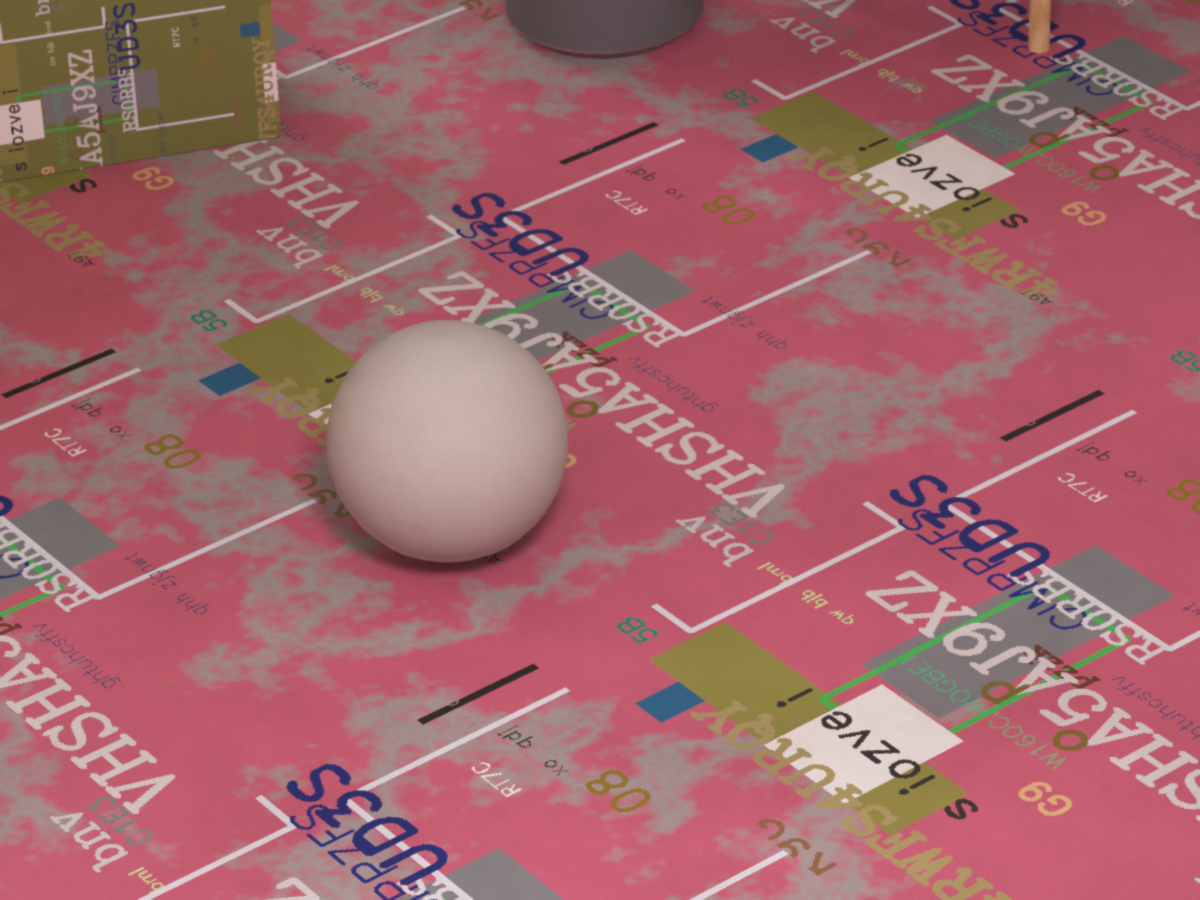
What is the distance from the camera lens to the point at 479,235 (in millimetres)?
1429

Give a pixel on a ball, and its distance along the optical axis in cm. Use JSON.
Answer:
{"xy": [447, 441], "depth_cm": 124.0}

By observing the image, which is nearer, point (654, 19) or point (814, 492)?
point (814, 492)

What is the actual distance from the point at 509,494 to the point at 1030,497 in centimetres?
15.5

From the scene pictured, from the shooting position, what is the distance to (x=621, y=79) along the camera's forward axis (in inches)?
59.37

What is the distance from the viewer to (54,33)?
1440 millimetres

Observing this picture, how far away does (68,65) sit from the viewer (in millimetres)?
1447

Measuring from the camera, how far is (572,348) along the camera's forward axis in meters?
1.373

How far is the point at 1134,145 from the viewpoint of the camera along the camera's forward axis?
146.3 centimetres

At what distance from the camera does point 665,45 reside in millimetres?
1526

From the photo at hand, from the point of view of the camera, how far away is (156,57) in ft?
4.771

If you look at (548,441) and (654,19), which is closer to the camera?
(548,441)

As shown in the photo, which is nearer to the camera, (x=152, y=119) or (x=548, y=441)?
(x=548, y=441)

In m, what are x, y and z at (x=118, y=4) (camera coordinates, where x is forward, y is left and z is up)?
(1.440, 0.150, 0.139)

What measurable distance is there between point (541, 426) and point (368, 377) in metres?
0.049

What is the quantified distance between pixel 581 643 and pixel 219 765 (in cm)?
10.7

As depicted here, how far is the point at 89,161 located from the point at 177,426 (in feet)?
0.507

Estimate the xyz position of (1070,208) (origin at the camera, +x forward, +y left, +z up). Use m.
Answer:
(1.432, -0.146, 0.075)
